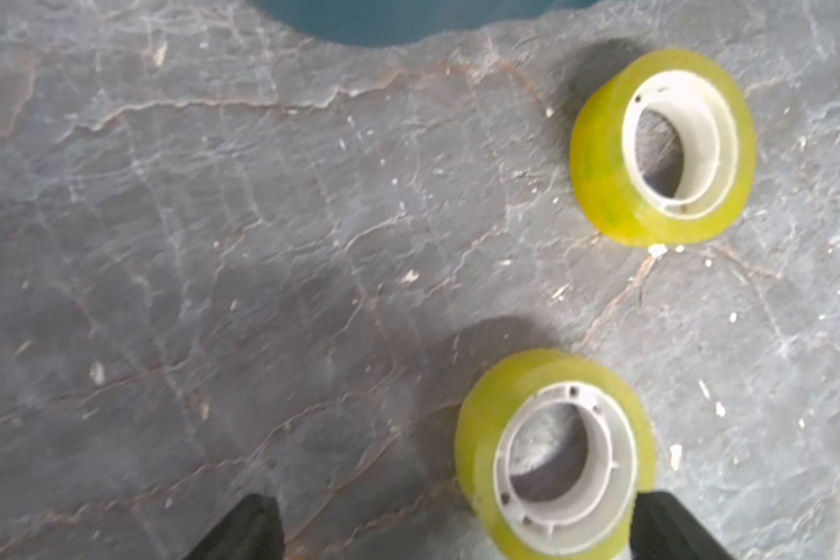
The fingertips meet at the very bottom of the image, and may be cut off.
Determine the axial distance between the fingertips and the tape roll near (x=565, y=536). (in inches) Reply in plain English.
In the gripper's forward direction, the gap from the tips to the tape roll near (x=565, y=536) measures 0.4 in.

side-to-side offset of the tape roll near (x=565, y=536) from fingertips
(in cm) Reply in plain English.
The lateral shift required before the jaws line up with the tape roll near (x=565, y=536) is 2.7 cm right.

